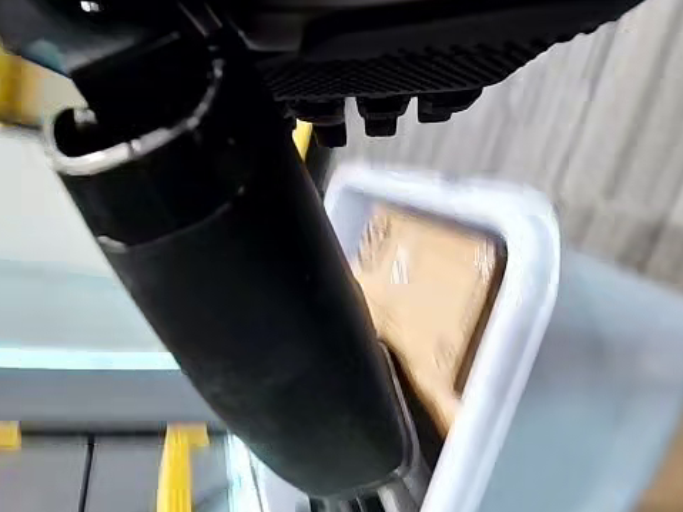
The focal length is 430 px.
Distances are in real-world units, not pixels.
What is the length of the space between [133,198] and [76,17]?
0.066 ft

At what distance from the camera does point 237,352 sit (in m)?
0.07

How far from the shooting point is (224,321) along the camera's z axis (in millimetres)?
64

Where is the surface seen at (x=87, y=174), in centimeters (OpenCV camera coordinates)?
(-3.0, -0.9, 5.0)

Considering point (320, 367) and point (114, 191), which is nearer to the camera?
point (114, 191)

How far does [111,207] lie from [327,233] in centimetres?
3.3

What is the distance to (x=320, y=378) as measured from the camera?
7.5 cm

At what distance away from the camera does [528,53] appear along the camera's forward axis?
2.43 inches

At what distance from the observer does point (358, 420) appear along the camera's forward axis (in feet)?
0.28

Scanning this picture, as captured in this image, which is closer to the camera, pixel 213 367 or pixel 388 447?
pixel 213 367

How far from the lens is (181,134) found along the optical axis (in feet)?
0.16

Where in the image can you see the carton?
(434, 297)

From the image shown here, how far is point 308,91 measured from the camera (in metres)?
0.07

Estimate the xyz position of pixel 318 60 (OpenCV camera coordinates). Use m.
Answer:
(-0.003, -0.027, 0.060)

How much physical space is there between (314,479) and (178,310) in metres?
0.05

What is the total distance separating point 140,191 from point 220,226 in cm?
1.0

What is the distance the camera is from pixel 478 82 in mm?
72

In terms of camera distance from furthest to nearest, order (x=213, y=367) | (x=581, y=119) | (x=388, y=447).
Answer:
(x=581, y=119), (x=388, y=447), (x=213, y=367)
